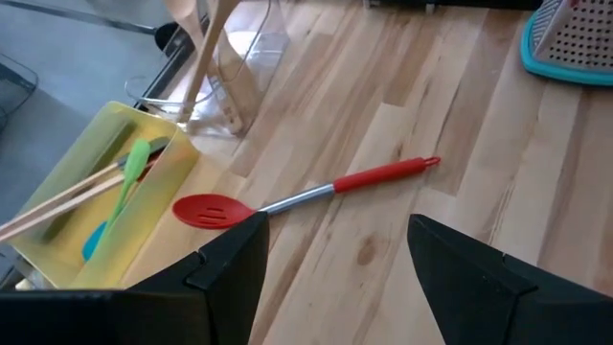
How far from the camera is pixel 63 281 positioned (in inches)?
16.44

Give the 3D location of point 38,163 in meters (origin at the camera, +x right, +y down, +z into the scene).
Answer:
(-1.760, -0.078, 1.998)

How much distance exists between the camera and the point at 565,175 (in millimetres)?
331

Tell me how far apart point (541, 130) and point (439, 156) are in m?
0.118

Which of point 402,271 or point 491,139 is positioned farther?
point 491,139

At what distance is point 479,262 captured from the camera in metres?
0.069

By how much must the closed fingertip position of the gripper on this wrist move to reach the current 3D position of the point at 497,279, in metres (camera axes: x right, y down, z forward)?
(0.028, 0.002, -0.048)

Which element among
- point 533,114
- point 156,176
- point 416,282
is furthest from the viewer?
point 156,176

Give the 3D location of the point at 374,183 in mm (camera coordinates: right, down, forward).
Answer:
(81, 10, 389)

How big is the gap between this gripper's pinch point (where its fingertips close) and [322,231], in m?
0.276

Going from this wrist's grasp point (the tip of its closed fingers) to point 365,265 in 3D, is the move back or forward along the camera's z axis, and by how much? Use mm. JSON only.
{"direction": "forward", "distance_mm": 240}

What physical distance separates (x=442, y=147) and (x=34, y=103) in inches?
117.77

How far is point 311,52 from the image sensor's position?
1.719 ft

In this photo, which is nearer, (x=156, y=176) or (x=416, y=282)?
(x=416, y=282)

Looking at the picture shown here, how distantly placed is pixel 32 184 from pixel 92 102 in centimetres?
64.6

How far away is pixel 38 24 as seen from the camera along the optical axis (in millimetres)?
2832

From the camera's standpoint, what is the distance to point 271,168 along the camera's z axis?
0.444 metres

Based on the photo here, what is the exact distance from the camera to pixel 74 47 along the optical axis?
2.506 meters

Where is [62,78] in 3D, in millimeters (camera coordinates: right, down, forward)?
(-1896, -749, 2360)

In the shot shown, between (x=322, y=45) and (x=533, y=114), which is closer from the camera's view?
(x=533, y=114)

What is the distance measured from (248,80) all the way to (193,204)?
0.761ft

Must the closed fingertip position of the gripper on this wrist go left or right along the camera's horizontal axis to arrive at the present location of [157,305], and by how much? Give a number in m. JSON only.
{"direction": "left", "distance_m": 0.032}

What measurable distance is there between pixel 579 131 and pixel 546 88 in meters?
0.068

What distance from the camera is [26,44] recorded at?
2733 millimetres

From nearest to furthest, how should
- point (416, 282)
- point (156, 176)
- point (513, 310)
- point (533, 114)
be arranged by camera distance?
point (513, 310) < point (416, 282) < point (533, 114) < point (156, 176)

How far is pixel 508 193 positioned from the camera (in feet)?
1.115

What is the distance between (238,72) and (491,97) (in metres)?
0.370
